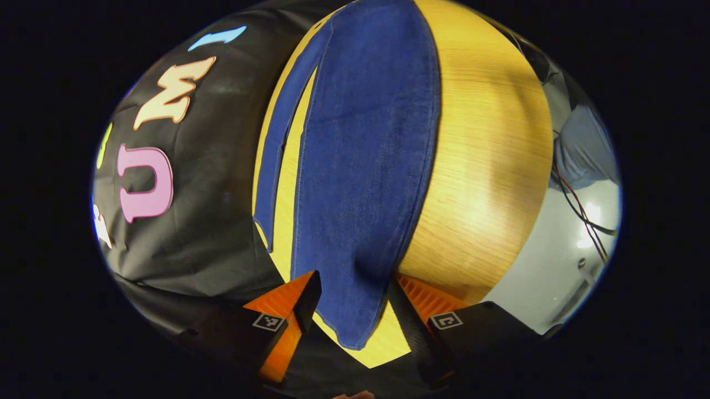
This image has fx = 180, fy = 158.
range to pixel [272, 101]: 553 millimetres.
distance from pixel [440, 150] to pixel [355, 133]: 92 millimetres.
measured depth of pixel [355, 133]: 169 millimetres.
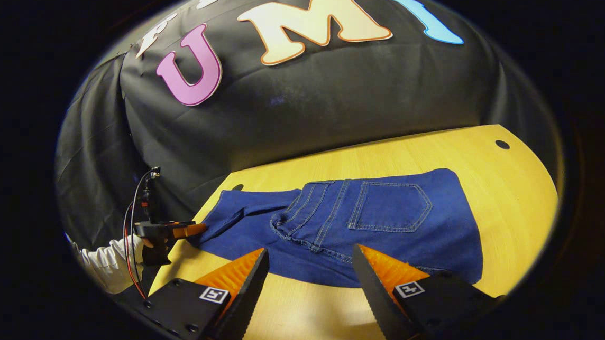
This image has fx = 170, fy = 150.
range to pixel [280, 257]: 250 millimetres.
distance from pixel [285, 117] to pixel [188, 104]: 360 millimetres.
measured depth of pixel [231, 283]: 76 millimetres.
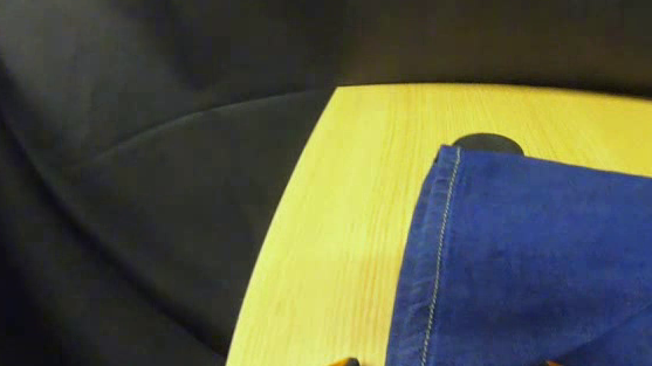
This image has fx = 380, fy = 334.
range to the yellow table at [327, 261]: 212 millimetres.
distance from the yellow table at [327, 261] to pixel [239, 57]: 277 millimetres.
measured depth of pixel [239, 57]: 376 millimetres.
